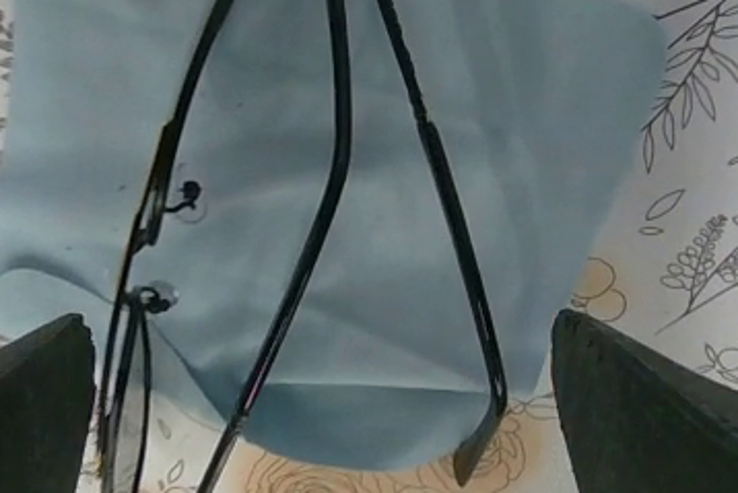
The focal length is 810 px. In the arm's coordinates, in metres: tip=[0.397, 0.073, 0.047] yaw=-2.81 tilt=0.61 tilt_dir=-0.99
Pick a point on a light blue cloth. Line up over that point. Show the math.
Light blue cloth: at (541, 71)
Going straight down, the gripper lands at: (346, 276)
Offset right in the picture ≈ 0.040 m
Offset up in the picture ≈ 0.046 m
Picture right, in the arm's axes = (cos(yaw), sin(yaw)) = (cos(-2.81), sin(-2.81)) = (-0.946, -0.326)
Picture up, in the arm's axes = (-sin(yaw), cos(yaw)) = (0.326, -0.946)
Move = offset right * picture right + offset up * picture up = 0.040 * (-0.946, -0.326) + 0.046 * (0.326, -0.946) = (-0.023, -0.057) m
Goal = tip + move = (0.397, 0.073) + (-0.023, -0.057) = (0.374, 0.016) m
Length of the move = sqrt((-0.023)^2 + (-0.057)^2) = 0.061 m
Lined up already (within 0.02 m)? 0.061 >= 0.02, so no
